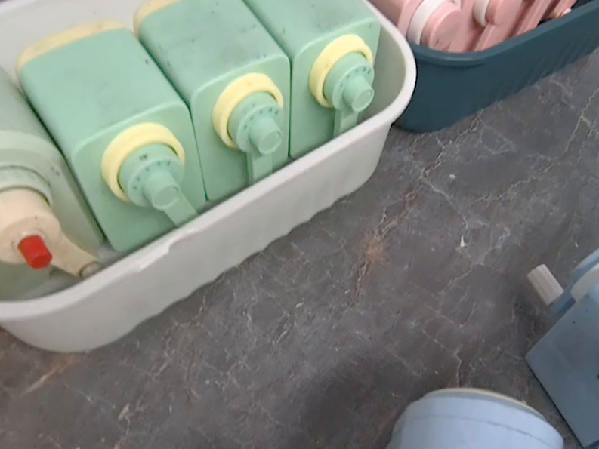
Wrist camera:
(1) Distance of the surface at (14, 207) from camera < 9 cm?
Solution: no
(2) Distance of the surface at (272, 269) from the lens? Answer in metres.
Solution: The depth of the surface at (272, 269) is 0.278 m.
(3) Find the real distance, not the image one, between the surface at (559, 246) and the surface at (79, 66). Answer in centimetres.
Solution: distance from the surface at (559, 246) to the surface at (79, 66) is roughly 27.0 cm
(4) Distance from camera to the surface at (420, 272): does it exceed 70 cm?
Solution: no
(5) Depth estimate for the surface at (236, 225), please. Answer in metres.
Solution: The surface at (236, 225) sits 0.226 m from the camera.
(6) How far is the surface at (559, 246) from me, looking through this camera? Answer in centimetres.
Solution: The surface at (559, 246) sits 29.9 cm from the camera.
